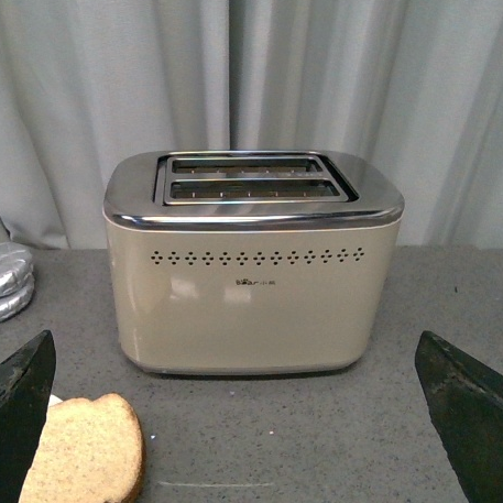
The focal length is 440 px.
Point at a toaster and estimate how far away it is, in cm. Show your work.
Location: (250, 255)
Endpoints: (110, 262), (389, 262)
Span in the image = 389 - 110 = 279 px
True span ≈ 23.4 cm
Distance = focal length × true span / span in the image = 440 × 23.4 / 279 = 36.9 cm
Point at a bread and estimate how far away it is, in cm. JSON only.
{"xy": [88, 459], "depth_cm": 32.3}
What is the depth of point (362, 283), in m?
0.370
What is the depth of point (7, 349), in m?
0.467
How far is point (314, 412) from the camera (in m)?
0.397
